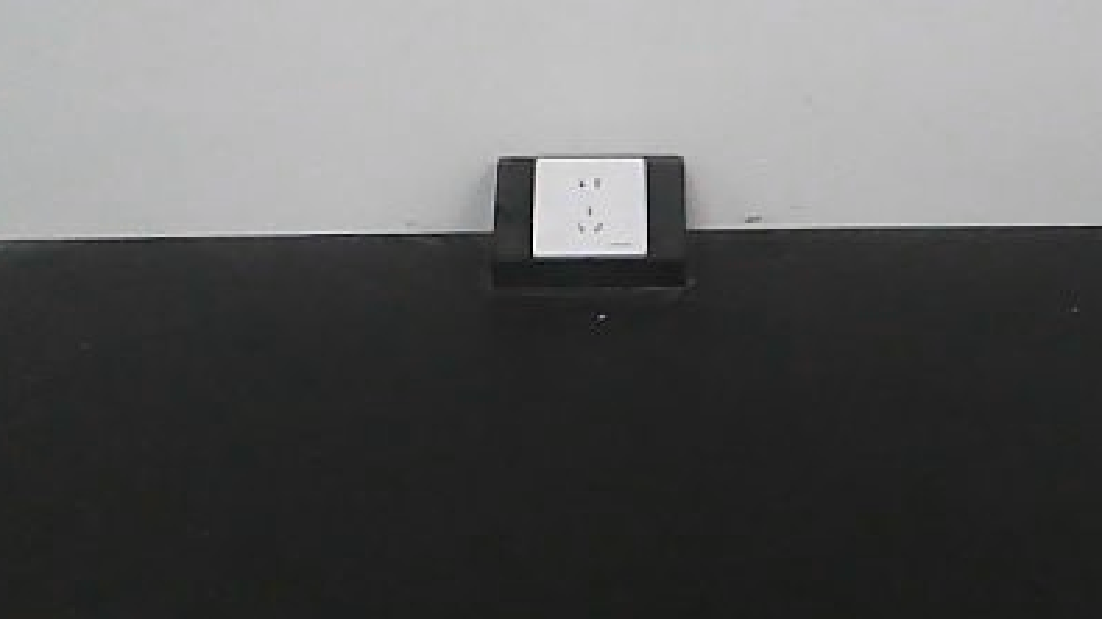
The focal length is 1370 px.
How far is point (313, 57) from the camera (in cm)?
103.4
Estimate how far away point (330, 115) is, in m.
1.058
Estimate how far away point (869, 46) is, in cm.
105.1
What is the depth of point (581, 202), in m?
1.043
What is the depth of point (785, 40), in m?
1.048
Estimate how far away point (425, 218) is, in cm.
109.9
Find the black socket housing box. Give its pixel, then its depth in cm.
(598, 221), 103.6 cm
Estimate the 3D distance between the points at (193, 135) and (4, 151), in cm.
15.2
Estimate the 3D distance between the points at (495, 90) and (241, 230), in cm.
23.6
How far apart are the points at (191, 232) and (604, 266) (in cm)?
34.3
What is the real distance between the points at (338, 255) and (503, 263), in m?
0.143
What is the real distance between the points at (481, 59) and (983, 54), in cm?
38.5
